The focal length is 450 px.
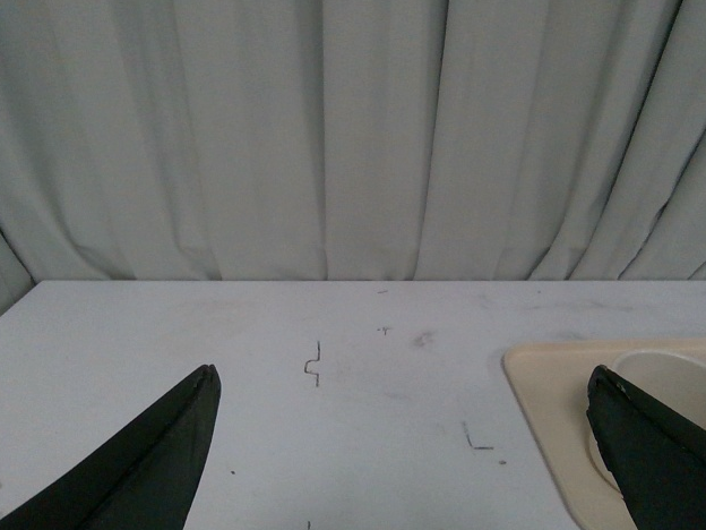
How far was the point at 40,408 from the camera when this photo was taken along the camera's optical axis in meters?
0.429

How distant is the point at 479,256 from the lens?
596mm

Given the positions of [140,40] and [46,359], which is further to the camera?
[46,359]

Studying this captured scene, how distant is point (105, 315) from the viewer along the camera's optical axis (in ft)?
1.843

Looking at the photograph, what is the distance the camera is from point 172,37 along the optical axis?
1.481 feet

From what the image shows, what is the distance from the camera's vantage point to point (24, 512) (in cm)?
6.0

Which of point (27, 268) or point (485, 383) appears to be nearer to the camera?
point (485, 383)

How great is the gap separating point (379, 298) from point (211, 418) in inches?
19.74

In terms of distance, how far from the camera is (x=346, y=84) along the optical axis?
0.464m

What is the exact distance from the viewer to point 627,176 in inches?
20.51

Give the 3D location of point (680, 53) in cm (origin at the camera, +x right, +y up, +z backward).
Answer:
(32.5, 21.0, -44.9)

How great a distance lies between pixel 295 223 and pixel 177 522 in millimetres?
494

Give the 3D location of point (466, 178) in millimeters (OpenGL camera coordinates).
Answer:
(132, 101, -527)

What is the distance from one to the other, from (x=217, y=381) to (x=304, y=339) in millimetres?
423

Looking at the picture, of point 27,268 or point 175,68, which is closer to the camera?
point 175,68

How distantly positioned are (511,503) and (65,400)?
0.420 metres

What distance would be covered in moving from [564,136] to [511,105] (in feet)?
0.267

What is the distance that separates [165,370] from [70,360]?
11.3 centimetres

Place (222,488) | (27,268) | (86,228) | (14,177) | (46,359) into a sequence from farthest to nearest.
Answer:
(27,268), (86,228), (14,177), (46,359), (222,488)

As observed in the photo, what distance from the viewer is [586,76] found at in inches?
18.89

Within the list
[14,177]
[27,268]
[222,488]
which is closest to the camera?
[222,488]

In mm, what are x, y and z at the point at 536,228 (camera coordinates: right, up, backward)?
(236, 47, -579)

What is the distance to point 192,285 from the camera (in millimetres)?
620
